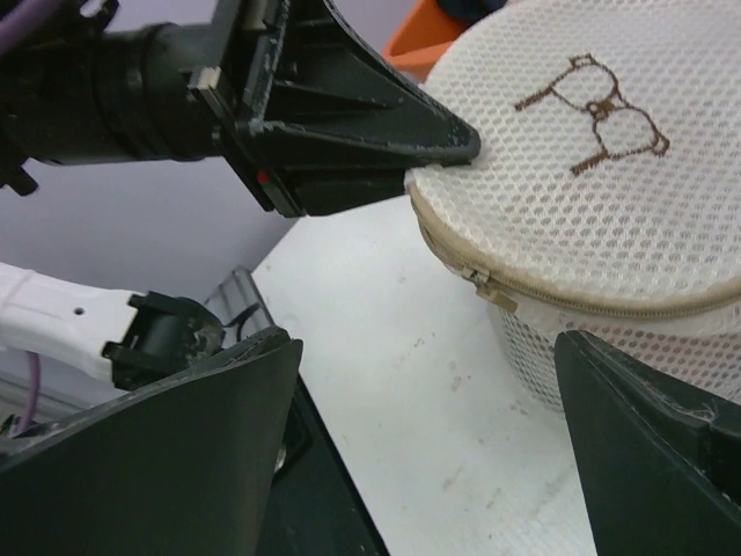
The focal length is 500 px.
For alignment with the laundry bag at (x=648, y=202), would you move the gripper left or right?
right

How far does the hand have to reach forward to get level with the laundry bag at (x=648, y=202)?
roughly 4.5 cm

